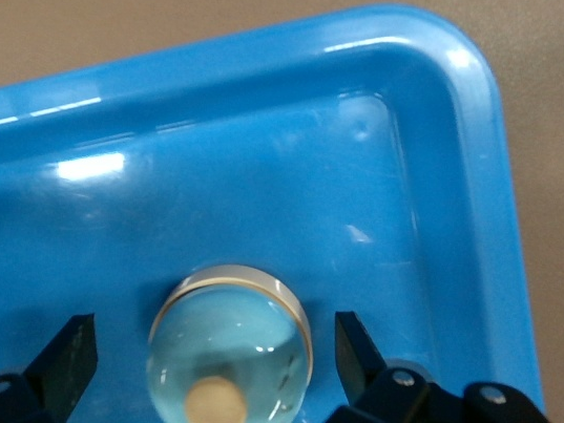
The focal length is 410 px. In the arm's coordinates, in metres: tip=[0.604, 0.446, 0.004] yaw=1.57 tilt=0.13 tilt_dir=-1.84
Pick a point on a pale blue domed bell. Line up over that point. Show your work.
Pale blue domed bell: pixel (229, 350)
Spot straight below the gripper: (215, 320)
Error right in the picture ≈ 0.010 m
Error up in the picture ≈ 0.004 m
Picture right, in the arm's axes = (cos(yaw), sin(yaw)) = (cos(1.57), sin(1.57)) = (0.001, 1.000)
Picture up, in the arm's axes = (-sin(yaw), cos(yaw)) = (-1.000, 0.001)
Move = error right · picture right + error up · picture up = 0.010 · (0.001, 1.000) + 0.004 · (-1.000, 0.001) = (-0.004, 0.010) m
Target = tip + move = (0.604, 0.446) + (-0.004, 0.010) = (0.600, 0.456) m
Length of the move = √((-0.004)² + 0.010²) = 0.011 m
Already lined up (within 0.02 m)? 0.011 < 0.02, so yes
